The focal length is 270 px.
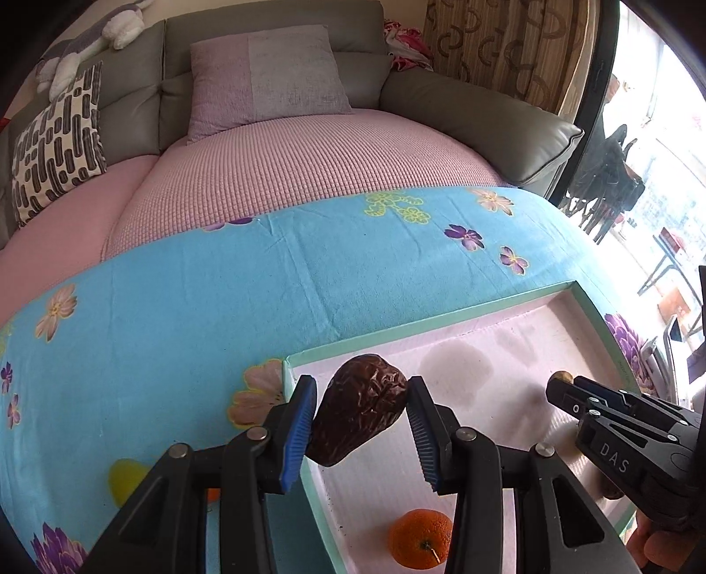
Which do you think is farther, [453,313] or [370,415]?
[453,313]

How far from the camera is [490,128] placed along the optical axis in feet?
1.509

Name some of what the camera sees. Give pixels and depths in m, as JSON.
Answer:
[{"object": "wrinkled brown date", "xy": [360, 415], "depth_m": 0.104}]

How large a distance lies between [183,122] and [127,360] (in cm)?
75.9

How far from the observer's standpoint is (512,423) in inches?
6.33

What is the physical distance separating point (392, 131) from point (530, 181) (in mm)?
320

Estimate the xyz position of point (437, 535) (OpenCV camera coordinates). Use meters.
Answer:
(0.039, 0.110, 0.095)

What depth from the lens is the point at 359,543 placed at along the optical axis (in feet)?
0.367

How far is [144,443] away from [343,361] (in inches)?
6.23

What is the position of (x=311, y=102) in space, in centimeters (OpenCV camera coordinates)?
(-11.1, -49.8, 49.9)

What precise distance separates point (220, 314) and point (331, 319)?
9.0 centimetres

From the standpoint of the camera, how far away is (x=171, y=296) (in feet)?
0.656

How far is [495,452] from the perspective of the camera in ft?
0.209

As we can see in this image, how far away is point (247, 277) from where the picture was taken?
0.221m

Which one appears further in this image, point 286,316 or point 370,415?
point 286,316

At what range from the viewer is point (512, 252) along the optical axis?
0.282 m

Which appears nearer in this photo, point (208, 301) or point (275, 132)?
point (208, 301)

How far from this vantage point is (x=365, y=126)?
48.7 centimetres
